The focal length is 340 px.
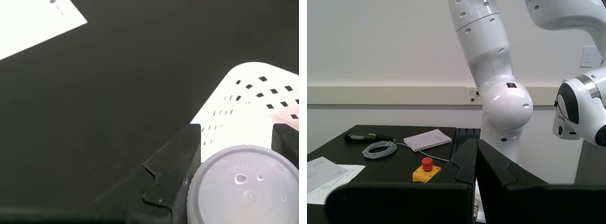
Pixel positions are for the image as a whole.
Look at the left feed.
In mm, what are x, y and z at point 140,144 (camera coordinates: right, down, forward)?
(-7, 30, 324)

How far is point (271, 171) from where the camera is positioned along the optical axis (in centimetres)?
7.8

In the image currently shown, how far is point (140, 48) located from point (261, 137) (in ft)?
0.585

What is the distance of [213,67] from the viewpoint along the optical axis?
372mm

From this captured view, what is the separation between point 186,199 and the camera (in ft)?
0.230

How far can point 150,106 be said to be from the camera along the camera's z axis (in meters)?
0.350

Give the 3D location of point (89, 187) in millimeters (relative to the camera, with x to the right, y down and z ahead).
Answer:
(-49, 63, 306)

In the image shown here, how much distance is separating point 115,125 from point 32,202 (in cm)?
9.5

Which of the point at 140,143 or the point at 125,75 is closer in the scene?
the point at 140,143

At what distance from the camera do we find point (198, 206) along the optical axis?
7.6 centimetres

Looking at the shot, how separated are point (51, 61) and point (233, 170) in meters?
0.360

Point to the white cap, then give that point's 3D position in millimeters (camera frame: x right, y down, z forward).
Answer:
(250, 214), at (22, 22, 73)

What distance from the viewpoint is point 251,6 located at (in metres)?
0.427

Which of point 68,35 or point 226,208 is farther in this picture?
point 68,35

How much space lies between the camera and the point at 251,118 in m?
0.323

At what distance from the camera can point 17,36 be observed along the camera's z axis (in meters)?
0.442

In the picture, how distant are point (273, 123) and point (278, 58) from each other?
0.301 ft

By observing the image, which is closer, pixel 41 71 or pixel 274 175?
pixel 274 175
